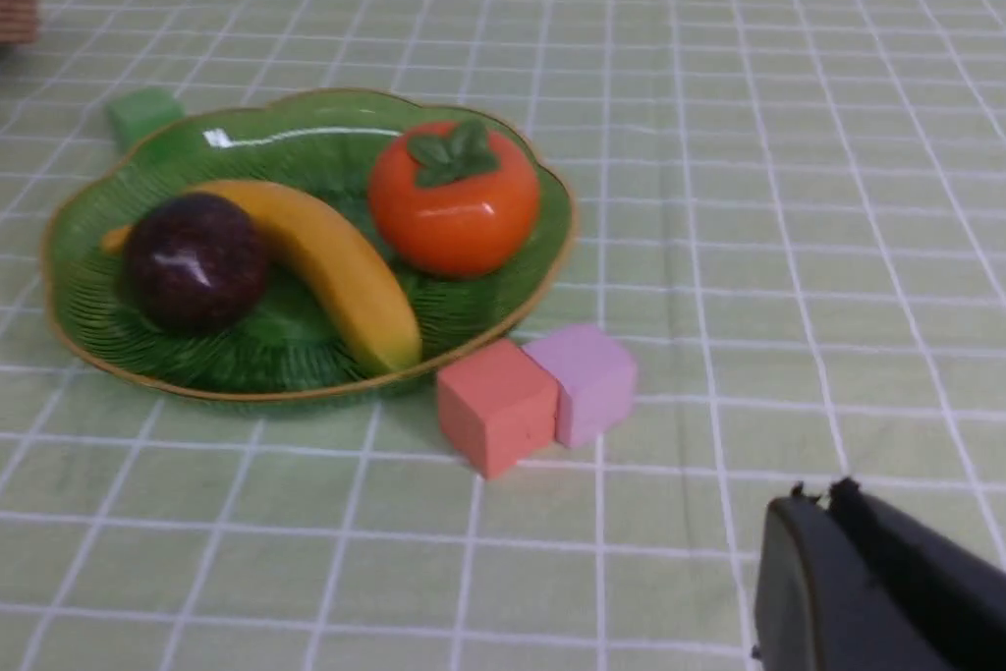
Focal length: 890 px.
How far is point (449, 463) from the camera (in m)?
0.355
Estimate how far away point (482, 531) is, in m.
0.330
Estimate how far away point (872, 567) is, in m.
0.092
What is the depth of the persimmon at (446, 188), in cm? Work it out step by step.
True size ≈ 7.7 cm
Edge pixels: (396, 138), (512, 254)
Apparent size = sqrt((512 - 396)^2 + (254 - 138)^2) = 164 px
Depth = focal length * true size / apparent size = 890 * 7.7 / 164 = 41.8 cm
